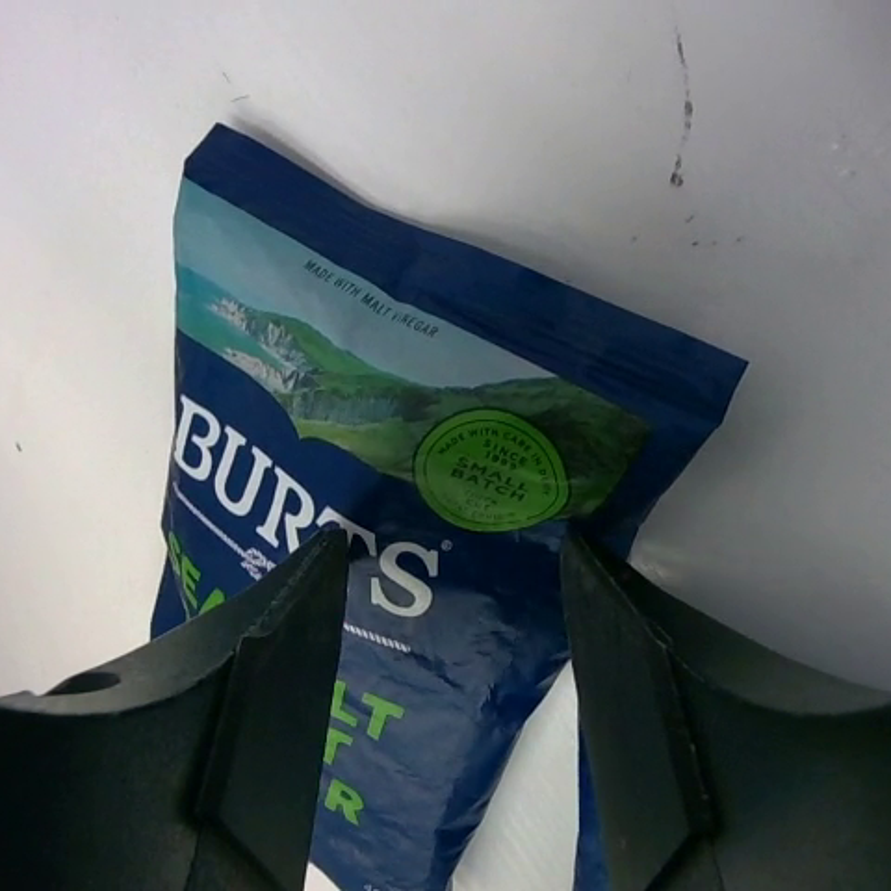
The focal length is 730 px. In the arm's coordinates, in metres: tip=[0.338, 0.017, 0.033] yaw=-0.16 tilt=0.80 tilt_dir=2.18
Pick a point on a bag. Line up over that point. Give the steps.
Bag: at (388, 385)
Going straight down, the gripper lands at: (451, 548)
Gap right in the picture: about -0.014 m
Gap up in the picture: about 0.032 m
Picture right, in the arm's axes = (cos(yaw), sin(yaw)) = (cos(-0.16), sin(-0.16)) = (0.987, -0.159)
Picture up, in the arm's axes = (-sin(yaw), cos(yaw)) = (0.159, 0.987)
Move = gap right * picture right + gap up * picture up = -0.014 * (0.987, -0.159) + 0.032 * (0.159, 0.987) = (-0.009, 0.034) m
New position = tip + move = (0.338, 0.017) + (-0.009, 0.034) = (0.329, 0.051) m
Length of the move = sqrt((-0.009)^2 + 0.034^2) = 0.035 m
Already lined up (within 0.02 m)? 0.035 >= 0.02, so no
